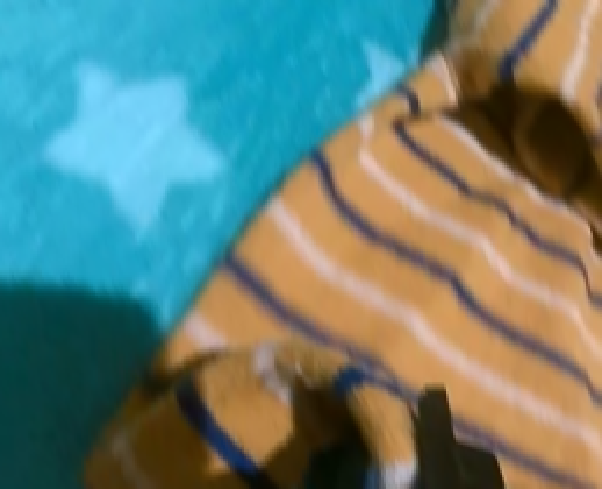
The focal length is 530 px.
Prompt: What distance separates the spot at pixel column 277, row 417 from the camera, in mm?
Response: 107 millimetres

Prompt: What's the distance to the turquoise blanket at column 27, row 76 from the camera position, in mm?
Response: 159 millimetres

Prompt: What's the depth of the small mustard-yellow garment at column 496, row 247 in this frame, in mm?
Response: 194 millimetres

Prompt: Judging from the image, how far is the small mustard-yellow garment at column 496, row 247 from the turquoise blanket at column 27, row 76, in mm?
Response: 187 millimetres

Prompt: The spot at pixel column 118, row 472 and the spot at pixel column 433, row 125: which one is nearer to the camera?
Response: The spot at pixel column 118, row 472

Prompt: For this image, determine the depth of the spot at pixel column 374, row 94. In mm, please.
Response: 202 millimetres

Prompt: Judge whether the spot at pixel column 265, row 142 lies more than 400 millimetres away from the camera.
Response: No

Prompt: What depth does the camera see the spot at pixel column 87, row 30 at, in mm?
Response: 170 millimetres

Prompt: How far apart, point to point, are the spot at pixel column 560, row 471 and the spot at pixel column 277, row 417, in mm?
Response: 136 millimetres

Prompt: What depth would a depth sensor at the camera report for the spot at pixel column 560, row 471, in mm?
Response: 174 millimetres

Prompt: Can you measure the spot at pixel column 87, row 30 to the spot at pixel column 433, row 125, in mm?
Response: 139 millimetres

